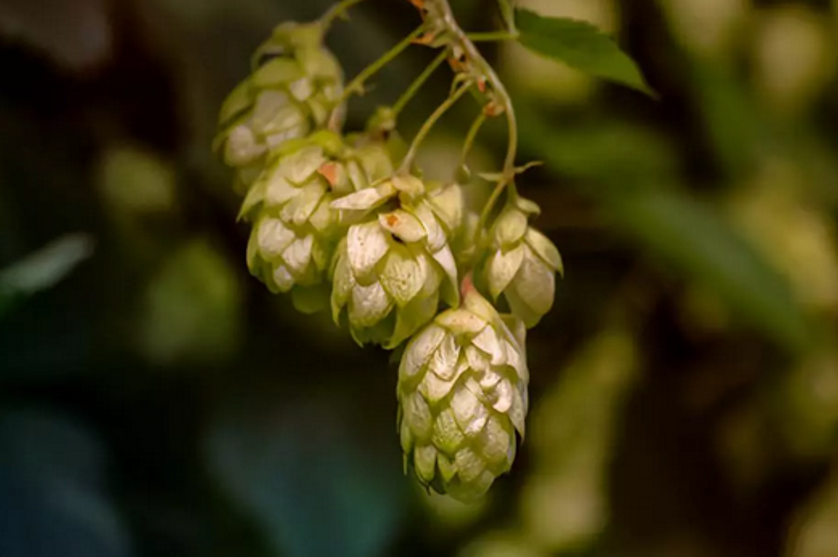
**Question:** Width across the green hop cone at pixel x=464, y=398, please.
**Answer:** 2.3 cm

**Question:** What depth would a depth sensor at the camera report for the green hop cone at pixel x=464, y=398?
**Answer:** 27.3 cm

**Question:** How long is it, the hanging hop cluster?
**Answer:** 8.3 cm

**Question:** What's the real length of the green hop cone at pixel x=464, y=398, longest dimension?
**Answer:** 3.8 cm

